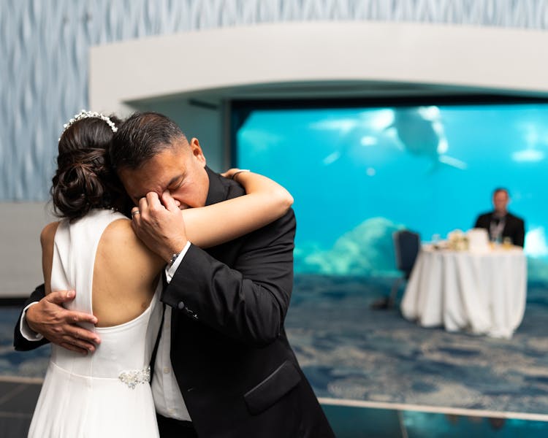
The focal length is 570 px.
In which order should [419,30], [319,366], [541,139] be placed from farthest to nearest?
[541,139] > [419,30] > [319,366]

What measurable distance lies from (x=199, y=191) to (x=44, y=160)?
6281mm

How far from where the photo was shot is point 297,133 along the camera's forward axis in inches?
424

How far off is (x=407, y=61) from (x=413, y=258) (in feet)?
7.66

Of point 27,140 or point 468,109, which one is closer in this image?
point 27,140

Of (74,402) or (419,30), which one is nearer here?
(74,402)

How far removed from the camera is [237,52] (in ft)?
21.2

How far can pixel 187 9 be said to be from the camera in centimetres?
654

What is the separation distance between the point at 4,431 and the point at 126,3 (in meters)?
5.02

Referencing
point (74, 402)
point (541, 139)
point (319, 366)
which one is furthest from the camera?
point (541, 139)

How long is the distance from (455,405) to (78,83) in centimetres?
546

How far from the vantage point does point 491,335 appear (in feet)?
18.7

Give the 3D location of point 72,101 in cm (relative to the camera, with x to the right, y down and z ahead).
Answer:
(-242, -141, 685)

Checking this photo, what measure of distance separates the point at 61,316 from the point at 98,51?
6.08 meters

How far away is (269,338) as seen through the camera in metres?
1.18

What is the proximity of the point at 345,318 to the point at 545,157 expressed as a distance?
18.5 feet

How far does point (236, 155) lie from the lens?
1085cm

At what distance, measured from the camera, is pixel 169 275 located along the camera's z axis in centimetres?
115

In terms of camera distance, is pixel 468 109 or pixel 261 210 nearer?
pixel 261 210

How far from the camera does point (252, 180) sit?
4.82ft

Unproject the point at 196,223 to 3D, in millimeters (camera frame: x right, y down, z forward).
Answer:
(-165, 9, 1218)

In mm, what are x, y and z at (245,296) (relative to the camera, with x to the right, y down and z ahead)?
(-58, 155, 1146)

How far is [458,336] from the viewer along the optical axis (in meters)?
5.69
